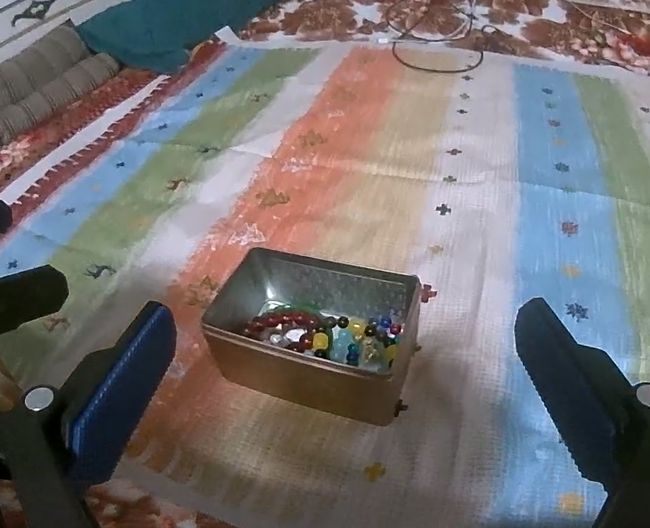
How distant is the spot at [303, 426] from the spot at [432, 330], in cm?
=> approx. 13.2 cm
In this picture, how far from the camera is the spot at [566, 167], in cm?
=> approx. 47.6 cm
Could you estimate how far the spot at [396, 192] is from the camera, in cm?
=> approx. 48.2 cm
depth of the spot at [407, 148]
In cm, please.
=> approx. 53.8 cm
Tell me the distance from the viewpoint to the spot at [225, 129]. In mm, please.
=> approx. 615 mm
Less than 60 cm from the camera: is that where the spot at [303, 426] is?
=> yes
